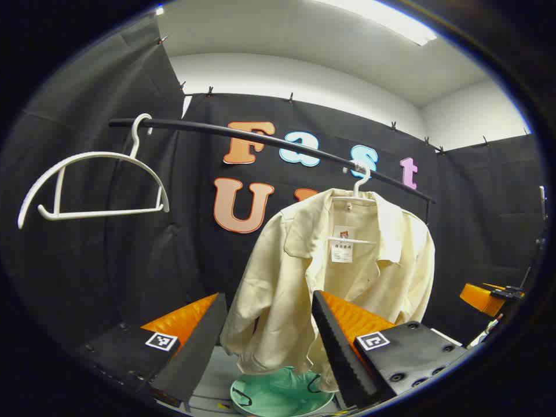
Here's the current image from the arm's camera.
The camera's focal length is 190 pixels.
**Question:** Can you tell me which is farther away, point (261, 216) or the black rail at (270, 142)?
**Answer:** point (261, 216)

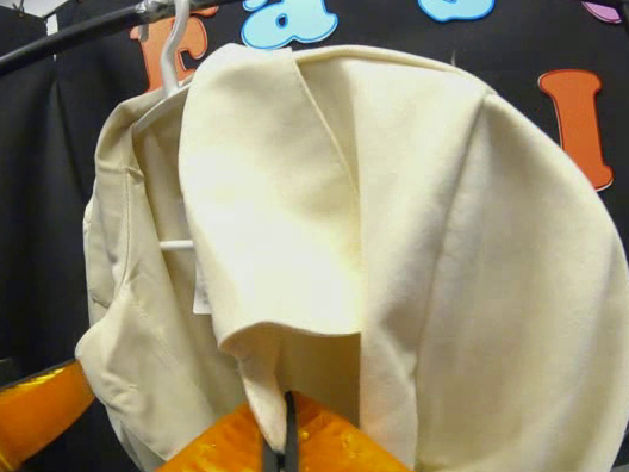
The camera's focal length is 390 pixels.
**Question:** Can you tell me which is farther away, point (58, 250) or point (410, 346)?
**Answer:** point (58, 250)

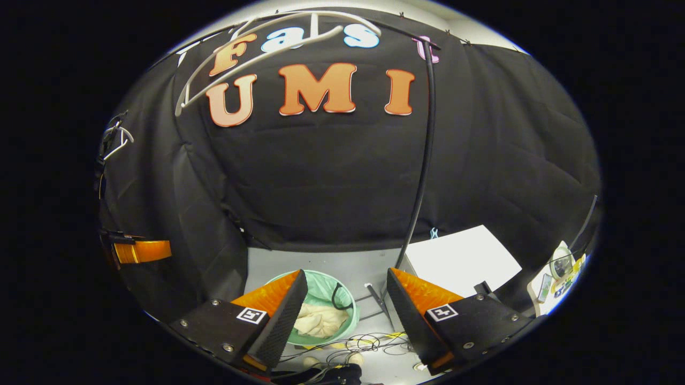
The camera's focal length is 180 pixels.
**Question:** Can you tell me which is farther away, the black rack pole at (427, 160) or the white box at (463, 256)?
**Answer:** white box

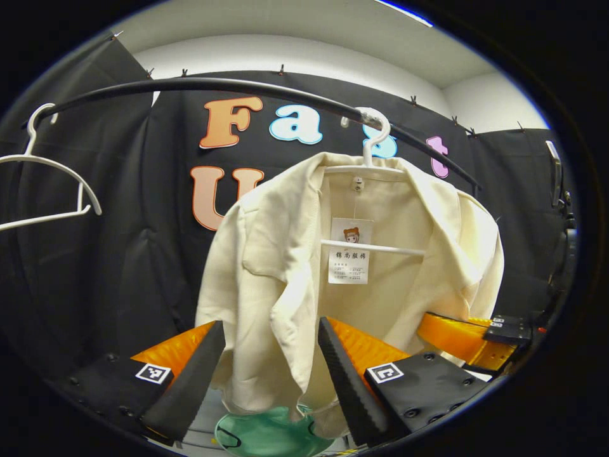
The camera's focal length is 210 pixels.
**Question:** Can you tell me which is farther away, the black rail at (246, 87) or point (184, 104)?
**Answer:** point (184, 104)

